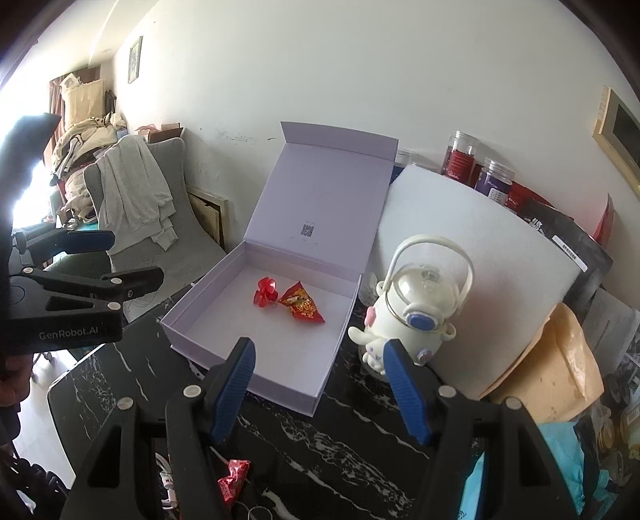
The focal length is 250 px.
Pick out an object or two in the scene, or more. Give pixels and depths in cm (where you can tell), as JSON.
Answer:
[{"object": "red candy", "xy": [234, 482]}, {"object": "white bunny kettle", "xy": [416, 320], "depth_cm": 21.9}]

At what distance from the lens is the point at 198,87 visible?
0.71 m

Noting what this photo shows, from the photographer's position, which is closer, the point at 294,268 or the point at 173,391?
the point at 173,391

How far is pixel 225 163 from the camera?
0.83 m

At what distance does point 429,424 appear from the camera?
6.4 cm

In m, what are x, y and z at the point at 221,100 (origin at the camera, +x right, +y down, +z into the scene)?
(-0.360, -0.655, 0.685)

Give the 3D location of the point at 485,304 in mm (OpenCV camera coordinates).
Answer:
(208, 34, 255)

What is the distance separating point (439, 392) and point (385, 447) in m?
0.24

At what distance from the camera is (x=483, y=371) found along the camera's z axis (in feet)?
0.85

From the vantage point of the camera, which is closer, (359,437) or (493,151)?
(359,437)

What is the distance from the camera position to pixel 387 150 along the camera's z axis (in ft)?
1.28

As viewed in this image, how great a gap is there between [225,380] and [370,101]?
1.949 feet

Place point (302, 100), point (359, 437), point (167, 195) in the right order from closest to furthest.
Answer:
1. point (359, 437)
2. point (302, 100)
3. point (167, 195)

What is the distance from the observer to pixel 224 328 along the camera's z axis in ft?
1.15

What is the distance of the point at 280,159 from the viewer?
1.473 feet

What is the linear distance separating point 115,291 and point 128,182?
2.898ft

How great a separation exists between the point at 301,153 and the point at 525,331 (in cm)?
48.1

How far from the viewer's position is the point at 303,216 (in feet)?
1.38
